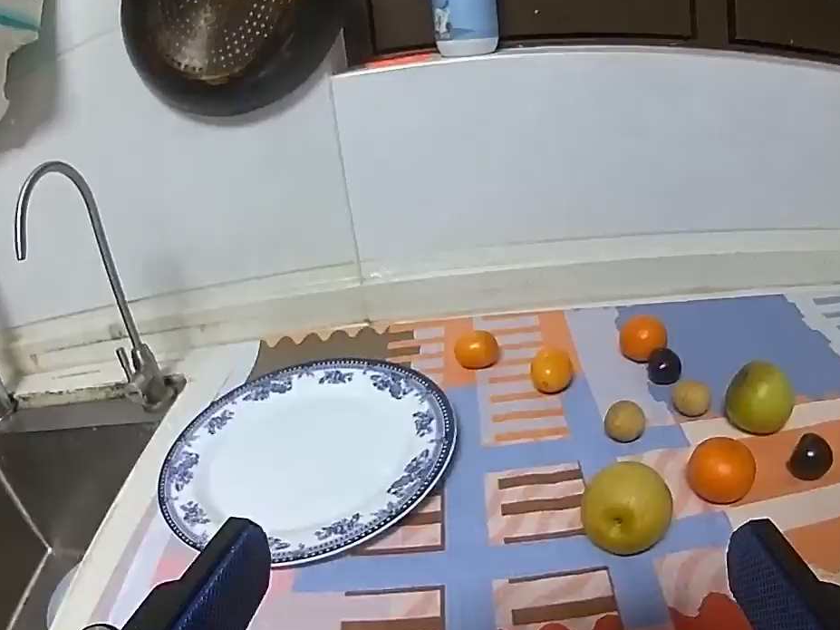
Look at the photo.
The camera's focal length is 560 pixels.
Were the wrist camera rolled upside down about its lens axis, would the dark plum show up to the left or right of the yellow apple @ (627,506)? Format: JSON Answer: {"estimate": "left"}
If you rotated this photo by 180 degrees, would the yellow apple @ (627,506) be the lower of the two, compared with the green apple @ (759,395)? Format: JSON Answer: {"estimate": "no"}
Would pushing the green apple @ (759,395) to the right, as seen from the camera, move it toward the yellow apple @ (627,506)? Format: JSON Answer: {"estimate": "no"}
